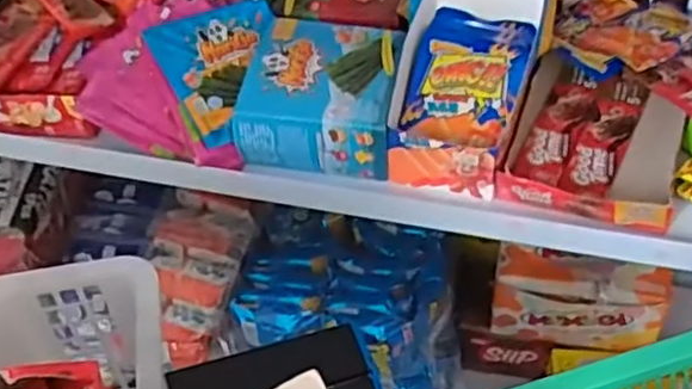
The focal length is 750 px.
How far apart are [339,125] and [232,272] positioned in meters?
0.268

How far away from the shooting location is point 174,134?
0.665 metres

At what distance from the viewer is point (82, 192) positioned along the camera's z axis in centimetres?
94.4

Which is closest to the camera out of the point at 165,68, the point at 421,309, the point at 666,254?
the point at 666,254

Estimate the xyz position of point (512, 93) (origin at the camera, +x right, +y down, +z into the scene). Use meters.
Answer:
(0.138, -0.083, 0.620)

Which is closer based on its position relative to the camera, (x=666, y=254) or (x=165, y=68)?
(x=666, y=254)

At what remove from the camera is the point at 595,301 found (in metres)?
0.764

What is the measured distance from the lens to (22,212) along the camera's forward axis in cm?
85.3

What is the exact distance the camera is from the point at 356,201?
2.238 ft

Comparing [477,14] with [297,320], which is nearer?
[477,14]

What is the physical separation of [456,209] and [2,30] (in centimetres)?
46.4

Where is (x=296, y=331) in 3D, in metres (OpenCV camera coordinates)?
(-0.052, 0.145, 0.799)

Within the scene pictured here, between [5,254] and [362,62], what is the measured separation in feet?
1.476

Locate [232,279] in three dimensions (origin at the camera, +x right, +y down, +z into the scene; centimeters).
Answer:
(-12.1, 9.2, 81.8)

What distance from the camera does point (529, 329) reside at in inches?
32.74

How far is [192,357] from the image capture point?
0.793m

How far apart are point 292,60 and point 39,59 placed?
237 mm

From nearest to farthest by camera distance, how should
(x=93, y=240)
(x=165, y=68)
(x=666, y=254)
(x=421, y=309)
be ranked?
1. (x=666, y=254)
2. (x=165, y=68)
3. (x=421, y=309)
4. (x=93, y=240)

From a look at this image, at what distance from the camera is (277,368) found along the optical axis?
84.7 centimetres

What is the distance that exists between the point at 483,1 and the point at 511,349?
0.419 metres

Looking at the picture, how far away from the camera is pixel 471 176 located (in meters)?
0.619

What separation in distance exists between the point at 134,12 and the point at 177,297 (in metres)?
0.290

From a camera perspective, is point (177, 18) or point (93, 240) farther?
point (93, 240)
